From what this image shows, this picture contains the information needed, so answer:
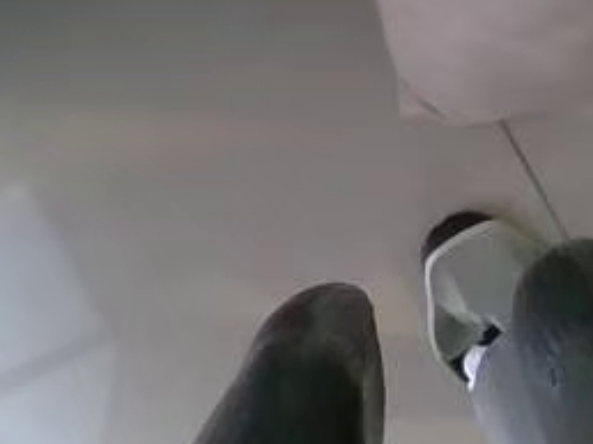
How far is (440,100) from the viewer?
1.797ft

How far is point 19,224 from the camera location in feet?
2.313

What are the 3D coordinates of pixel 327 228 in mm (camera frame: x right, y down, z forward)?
(23, 5, 661)

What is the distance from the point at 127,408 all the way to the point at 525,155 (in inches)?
13.59

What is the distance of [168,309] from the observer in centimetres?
68.8

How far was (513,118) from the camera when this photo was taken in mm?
638

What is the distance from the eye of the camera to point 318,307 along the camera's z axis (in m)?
0.098

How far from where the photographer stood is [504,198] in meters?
0.642

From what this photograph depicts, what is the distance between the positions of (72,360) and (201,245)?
0.131 meters

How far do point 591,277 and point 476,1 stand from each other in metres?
0.321

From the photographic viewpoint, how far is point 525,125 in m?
0.639

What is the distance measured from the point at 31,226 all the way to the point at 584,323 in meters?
0.661

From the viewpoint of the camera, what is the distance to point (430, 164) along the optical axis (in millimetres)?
647

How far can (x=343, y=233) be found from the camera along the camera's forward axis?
25.97 inches

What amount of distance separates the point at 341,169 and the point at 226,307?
5.18 inches

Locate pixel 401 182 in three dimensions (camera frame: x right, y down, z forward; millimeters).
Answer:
(75, -28, 652)

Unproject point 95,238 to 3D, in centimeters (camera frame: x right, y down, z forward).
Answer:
(-14.9, 1.2, 69.7)

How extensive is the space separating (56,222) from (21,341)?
93 mm
